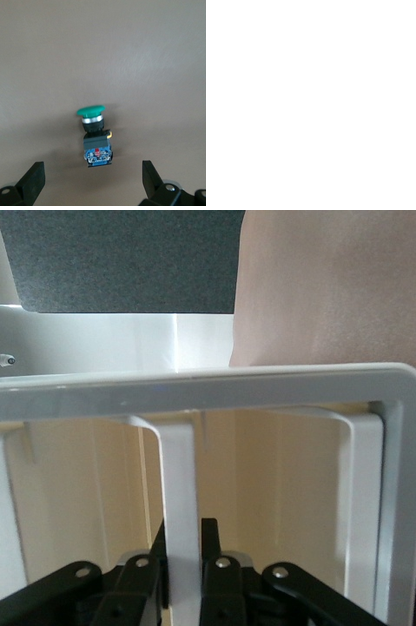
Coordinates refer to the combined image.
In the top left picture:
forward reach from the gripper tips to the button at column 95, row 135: 5.8 cm
